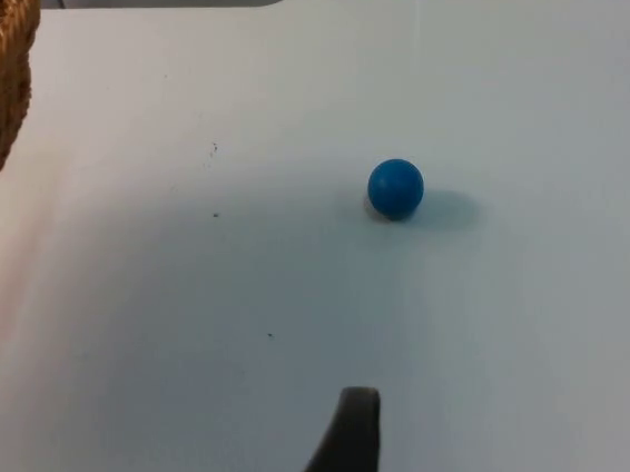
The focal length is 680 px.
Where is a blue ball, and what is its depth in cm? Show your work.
Position in the image: (396, 179)
Edge pixels: (379, 211), (411, 164)
Apparent size = √((411 - 379)² + (211 - 164)²) = 57 px
Physical size ≈ 4.0 cm
Depth = focal length × physical size / apparent size = 680 × 4.0 / 57 = 47.7 cm
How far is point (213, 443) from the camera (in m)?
0.389
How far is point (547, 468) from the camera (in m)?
0.384
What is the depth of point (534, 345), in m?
0.434
